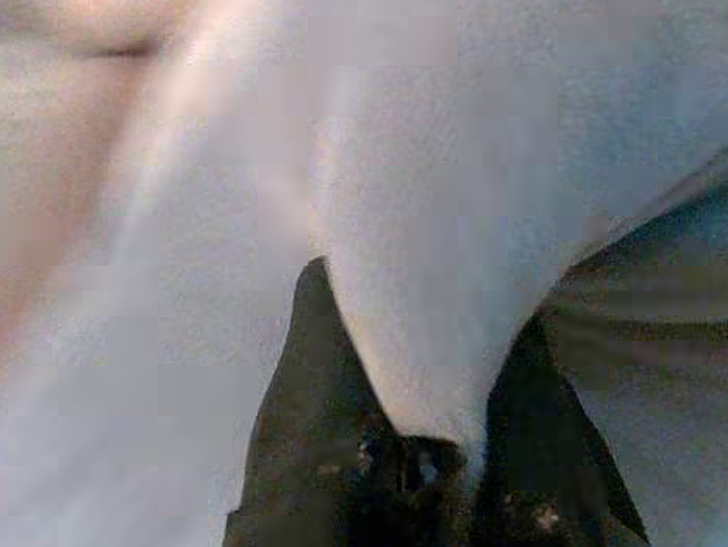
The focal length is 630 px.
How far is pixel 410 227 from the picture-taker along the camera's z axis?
0.061 meters

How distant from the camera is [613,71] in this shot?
59 millimetres

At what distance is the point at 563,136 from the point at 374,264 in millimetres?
21

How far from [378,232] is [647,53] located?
3.0cm

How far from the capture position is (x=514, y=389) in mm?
62

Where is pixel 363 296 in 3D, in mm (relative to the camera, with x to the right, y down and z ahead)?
(0, 2, 62)

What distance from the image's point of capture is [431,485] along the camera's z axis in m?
0.062

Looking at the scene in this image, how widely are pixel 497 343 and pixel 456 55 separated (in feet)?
0.093

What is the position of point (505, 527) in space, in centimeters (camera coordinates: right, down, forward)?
(1.3, 2.3, 5.9)

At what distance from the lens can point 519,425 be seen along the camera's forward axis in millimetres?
62

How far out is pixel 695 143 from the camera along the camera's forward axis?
2.46 inches

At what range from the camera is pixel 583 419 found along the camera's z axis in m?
0.064

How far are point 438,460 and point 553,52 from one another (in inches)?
1.57

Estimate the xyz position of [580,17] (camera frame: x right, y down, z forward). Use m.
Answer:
(0.021, -0.024, 0.059)

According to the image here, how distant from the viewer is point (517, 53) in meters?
0.060

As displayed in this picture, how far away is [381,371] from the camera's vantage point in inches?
2.44

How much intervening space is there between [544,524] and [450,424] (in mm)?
12

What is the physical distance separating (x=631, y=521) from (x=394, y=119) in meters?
0.044
